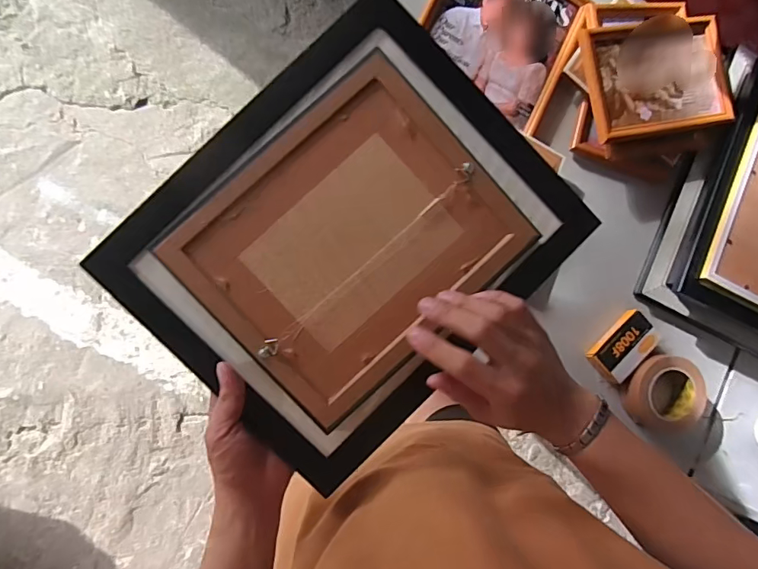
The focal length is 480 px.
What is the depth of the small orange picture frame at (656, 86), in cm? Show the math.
Edges: (587, 91), (723, 63)
Actual span ~ 21.1 cm
Span in pixels = sqrt((723 - 587)**2 + (91 - 63)**2) = 139 px
Depth = focal length * actual span / span in pixels = 480 * 21.1 / 139 = 72.9 cm
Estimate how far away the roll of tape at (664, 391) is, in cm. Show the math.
Edges: (620, 396), (707, 396)
Actual span ~ 13.7 cm
Span in pixels = 707 - 620 = 87 px
Depth = focal length * actual span / span in pixels = 480 * 13.7 / 87 = 75.6 cm
